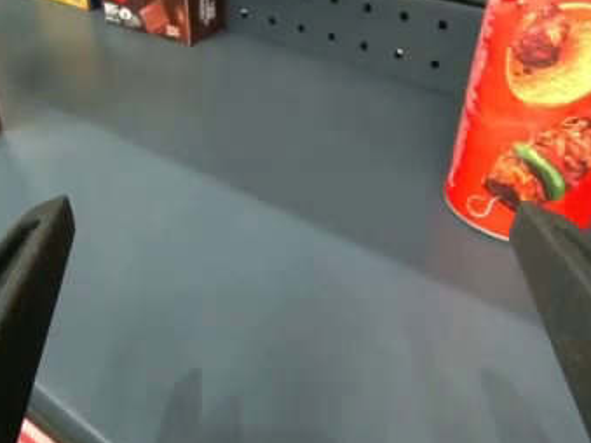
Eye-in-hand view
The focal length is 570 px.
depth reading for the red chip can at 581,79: 220 mm
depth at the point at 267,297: 241 mm
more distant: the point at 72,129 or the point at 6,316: the point at 72,129
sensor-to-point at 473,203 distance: 275 mm
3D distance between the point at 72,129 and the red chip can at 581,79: 270 mm
